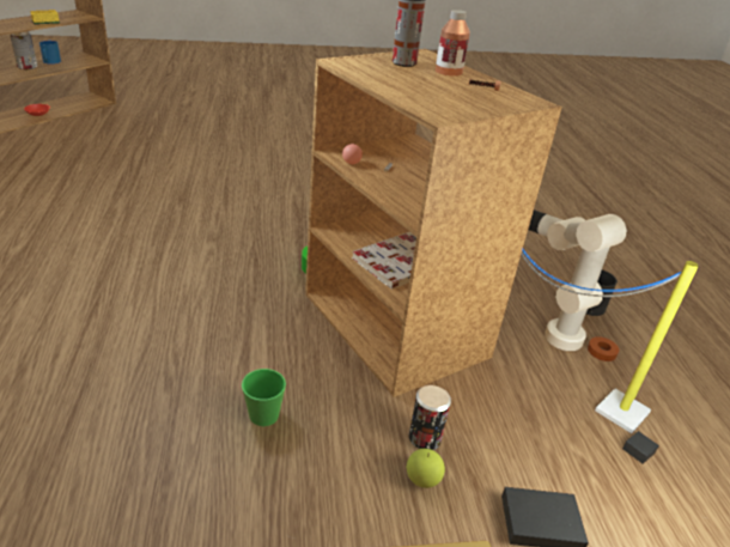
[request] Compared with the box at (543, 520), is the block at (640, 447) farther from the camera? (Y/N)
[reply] Y
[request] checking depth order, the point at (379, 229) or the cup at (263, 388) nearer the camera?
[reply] the cup at (263, 388)
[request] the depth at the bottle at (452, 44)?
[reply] 1.20 m
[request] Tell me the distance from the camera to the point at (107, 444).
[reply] 1.15 m
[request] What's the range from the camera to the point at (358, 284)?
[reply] 1.65 m
